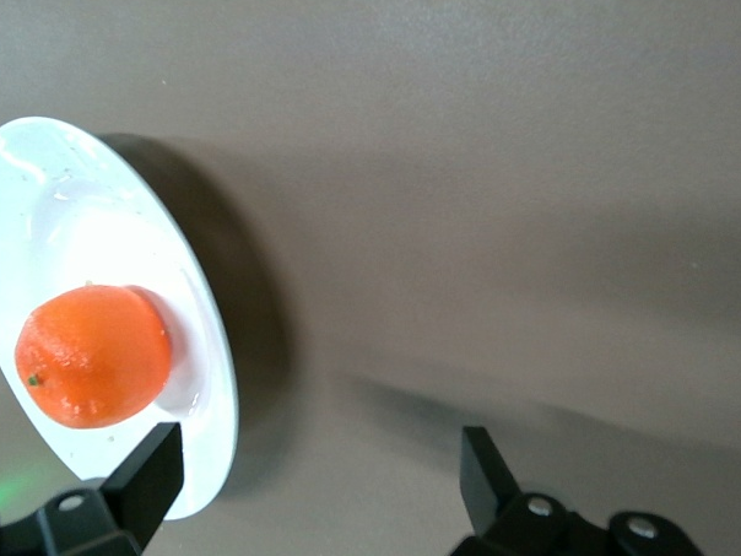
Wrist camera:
* **gripper line to the plate at (61,217), vertical (wrist cam):** Up 3 inches.
* **fingertip plane to the plate at (61,217):** 4 inches.
* **lateral correction for the plate at (61,217):** Left.
* **alignment offset from the gripper axis to the orange at (93,350):** Left 4 inches, up 0 inches.
* **the orange at (93,350) depth from viewpoint:** 9 inches.
